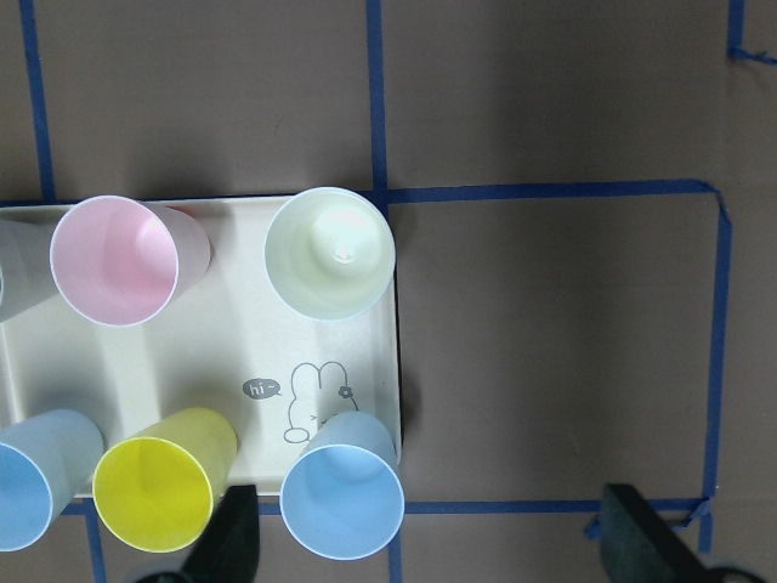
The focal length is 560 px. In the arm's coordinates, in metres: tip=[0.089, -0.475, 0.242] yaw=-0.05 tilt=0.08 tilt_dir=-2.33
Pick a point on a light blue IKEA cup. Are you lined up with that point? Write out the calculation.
Light blue IKEA cup: at (52, 450)
Going straight down, the gripper lands at: (425, 316)
Error right in the image ≈ -0.252 m
Error up in the image ≈ -0.080 m
Image right, in the arm's axes = (cos(yaw), sin(yaw)) = (cos(-0.05), sin(-0.05)) = (0.999, -0.050)
Image up, in the arm's axes = (-sin(yaw), cos(yaw)) = (0.050, 0.999)
Move = error right * image right + error up * image up = -0.252 * (0.999, -0.050) + (-0.080) * (0.050, 0.999) = (-0.256, -0.067) m
New position = tip + move = (0.089, -0.475) + (-0.256, -0.067) = (-0.167, -0.542) m
Distance to move = sqrt((-0.256)^2 + (-0.067)^2) = 0.265 m
Lined up (within 0.02 m)? 0.265 >= 0.02, so no
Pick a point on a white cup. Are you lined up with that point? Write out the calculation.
White cup: at (330, 255)
Going straight down, the gripper lands at: (425, 316)
Error right in the image ≈ -0.068 m
Error up in the image ≈ 0.045 m
Image right, in the arm's axes = (cos(yaw), sin(yaw)) = (cos(-0.05), sin(-0.05)) = (0.999, -0.050)
Image up, in the arm's axes = (-sin(yaw), cos(yaw)) = (0.050, 0.999)
Move = error right * image right + error up * image up = -0.068 * (0.999, -0.050) + 0.045 * (0.050, 0.999) = (-0.066, 0.048) m
New position = tip + move = (0.089, -0.475) + (-0.066, 0.048) = (0.023, -0.427) m
Distance to move = sqrt((-0.066)^2 + 0.048^2) = 0.082 m
Lined up (within 0.02 m)? 0.082 >= 0.02, so no
